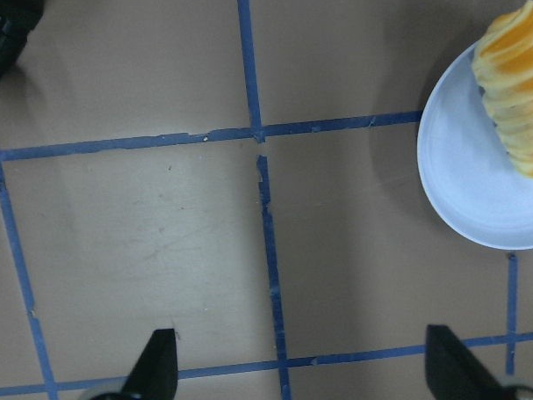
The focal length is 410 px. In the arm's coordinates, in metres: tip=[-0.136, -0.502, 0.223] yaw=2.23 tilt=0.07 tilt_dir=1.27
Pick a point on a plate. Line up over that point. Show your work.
Plate: pixel (490, 204)
Where the gripper would land: (270, 210)
Gap right in the image ≈ 0.211 m
Gap up in the image ≈ 0.000 m
Image right, in the arm's axes = (cos(yaw), sin(yaw)) = (cos(2.23), sin(2.23)) = (-0.612, 0.790)
Image up, in the arm's axes = (-sin(yaw), cos(yaw)) = (-0.790, -0.612)
Move = gap right * image right + gap up * image up = 0.211 * (-0.612, 0.790) + 0.000 * (-0.790, -0.612) = (-0.129, 0.167) m
New position = tip + move = (-0.136, -0.502) + (-0.129, 0.167) = (-0.265, -0.335) m
Length of the move = sqrt((-0.129)^2 + 0.167^2) = 0.211 m
Lined up before moving (within 0.02 m)? 0.211 >= 0.02, so no
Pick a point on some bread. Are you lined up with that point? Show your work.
Bread: pixel (507, 63)
Where the gripper would land: (270, 210)
Gap right in the image ≈ 0.183 m
Gap up in the image ≈ 0.123 m
Image right, in the arm's axes = (cos(yaw), sin(yaw)) = (cos(2.23), sin(2.23)) = (-0.612, 0.790)
Image up, in the arm's axes = (-sin(yaw), cos(yaw)) = (-0.790, -0.612)
Move = gap right * image right + gap up * image up = 0.183 * (-0.612, 0.790) + 0.123 * (-0.790, -0.612) = (-0.209, 0.069) m
New position = tip + move = (-0.136, -0.502) + (-0.209, 0.069) = (-0.345, -0.433) m
Length of the move = sqrt((-0.209)^2 + 0.069^2) = 0.220 m
Lined up (within 0.02 m)? 0.220 >= 0.02, so no
